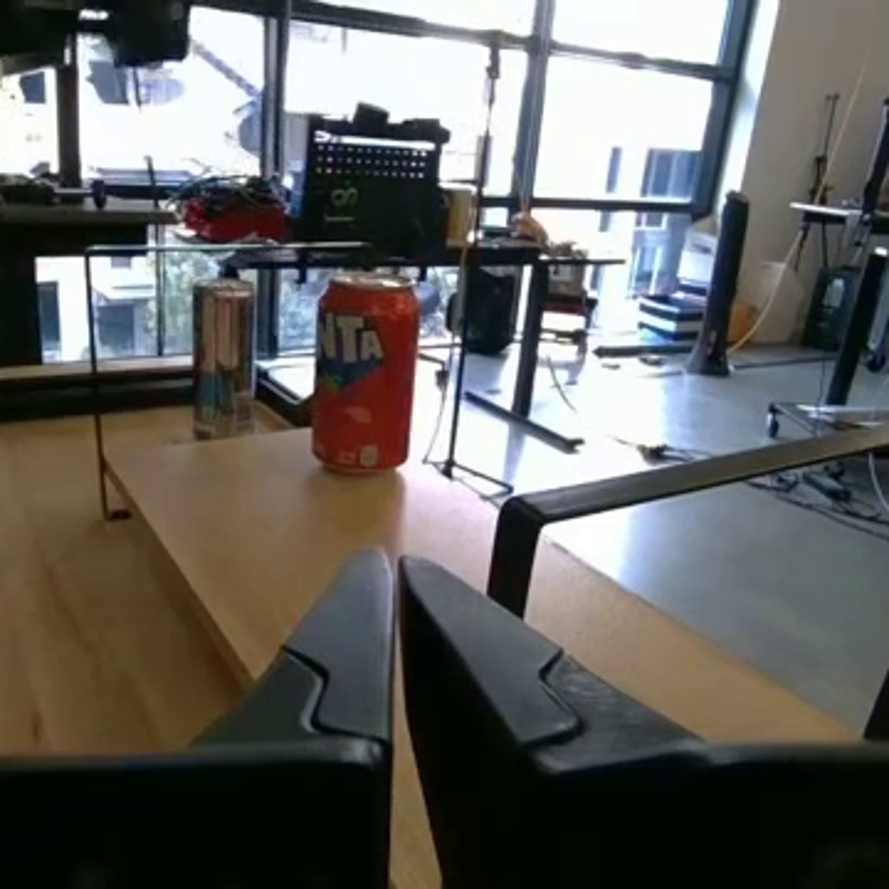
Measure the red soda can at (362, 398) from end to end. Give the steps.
Physical span ≈ 12.3 cm
Opposite edges: (357, 469), (372, 274)
Span in pixels = √((372 − 357)² + (469 − 274)²) = 196 px
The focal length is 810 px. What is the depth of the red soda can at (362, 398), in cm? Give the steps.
Depth = focal length × physical span ÷ span in pixels = 810 × 12.3 ÷ 196 = 50.8 cm
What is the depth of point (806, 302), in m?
5.414
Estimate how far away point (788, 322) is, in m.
5.424
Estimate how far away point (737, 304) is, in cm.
530.6
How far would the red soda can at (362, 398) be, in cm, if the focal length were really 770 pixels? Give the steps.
Depth = focal length × physical span ÷ span in pixels = 770 × 12.3 ÷ 196 = 48.3 cm
